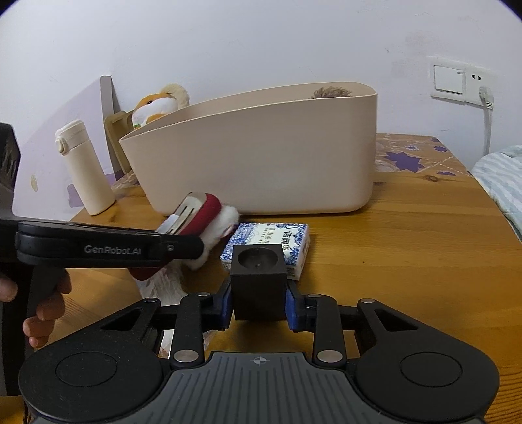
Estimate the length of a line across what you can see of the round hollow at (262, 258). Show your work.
Physical size ≈ 2.1 cm
Edges: (238, 257), (277, 260)
Size in the image = √((277 - 238)² + (260 - 257)²) = 39 px
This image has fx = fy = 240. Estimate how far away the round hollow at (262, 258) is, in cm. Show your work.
Depth = focal length · physical size / size in the image = 240 · 2.1 / 39 = 12.9 cm
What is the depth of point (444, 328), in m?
0.119
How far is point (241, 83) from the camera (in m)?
0.459
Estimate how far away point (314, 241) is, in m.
0.219
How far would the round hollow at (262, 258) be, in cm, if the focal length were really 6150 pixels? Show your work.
Depth = focal length · physical size / size in the image = 6150 · 2.1 / 39 = 331.2 cm
